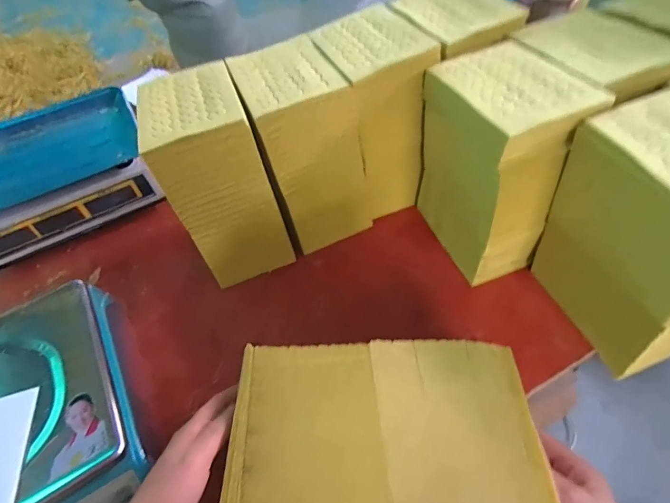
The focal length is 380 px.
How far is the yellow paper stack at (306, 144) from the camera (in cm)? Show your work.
Edges: (277, 43), (355, 234)
Physical span ~ 31.2 cm
Apparent span = sqrt((355 - 277)**2 + (234 - 43)**2) = 206 px
Depth = focal length * physical span / apparent span = 380 * 31.2 / 206 = 57.6 cm
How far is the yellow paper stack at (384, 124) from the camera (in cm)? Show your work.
Edges: (349, 14), (414, 204)
Physical span ~ 30.1 cm
Apparent span = sqrt((414 - 349)**2 + (204 - 14)**2) = 201 px
Depth = focal length * physical span / apparent span = 380 * 30.1 / 201 = 56.9 cm
